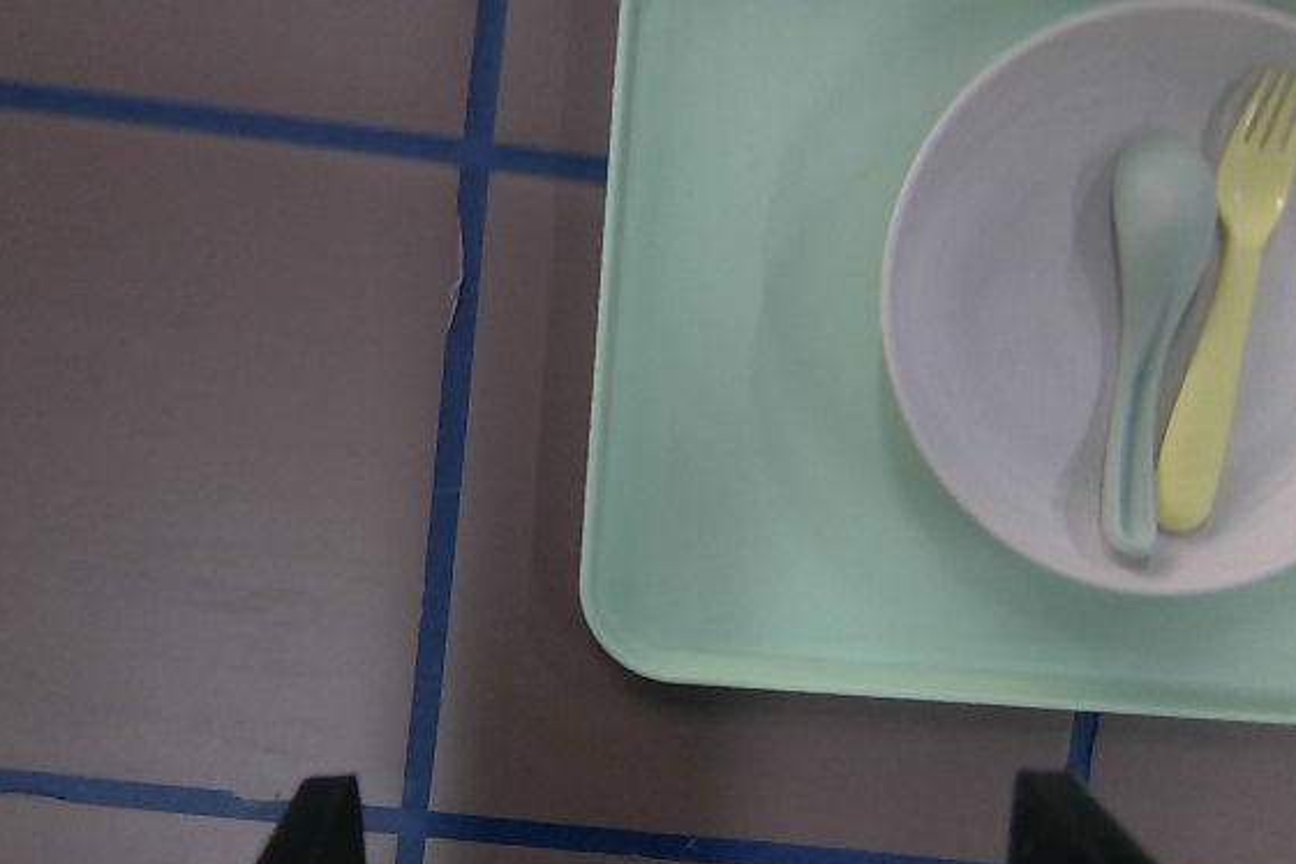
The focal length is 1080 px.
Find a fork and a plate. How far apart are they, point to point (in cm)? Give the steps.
Fork: pixel (1257, 172), depth: about 36.8 cm
Plate: pixel (999, 306), depth: about 37.4 cm
Difference in the image plane: about 9.8 cm
Depth difference = 37.4 - 36.8 = 0.6 cm
Distance = sqrt(difference in the image plane^2 + depth difference^2) = sqrt(9.8^2 + 0.6^2) = 9.8 cm
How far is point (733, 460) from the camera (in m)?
0.378
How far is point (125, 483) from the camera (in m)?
0.370
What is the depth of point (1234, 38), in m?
0.356
